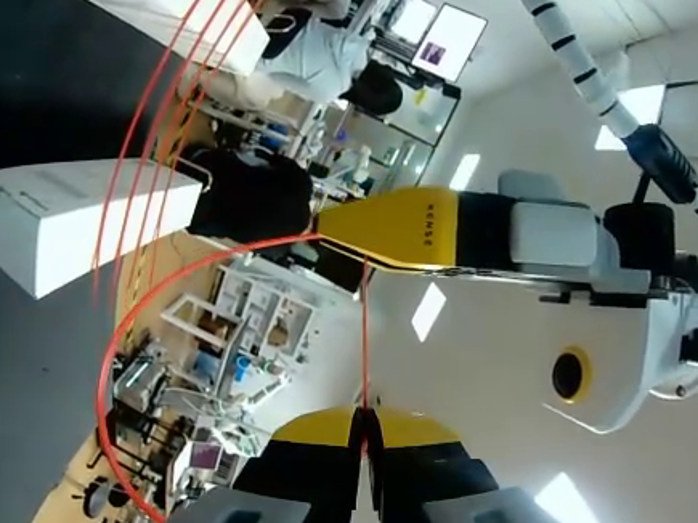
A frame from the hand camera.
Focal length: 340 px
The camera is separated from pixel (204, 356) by 4.91 meters.
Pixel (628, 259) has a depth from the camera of 0.11 meters.
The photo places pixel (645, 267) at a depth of 0.10 meters.
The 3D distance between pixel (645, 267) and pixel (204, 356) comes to 5.60 meters.
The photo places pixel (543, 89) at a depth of 3.16 meters.
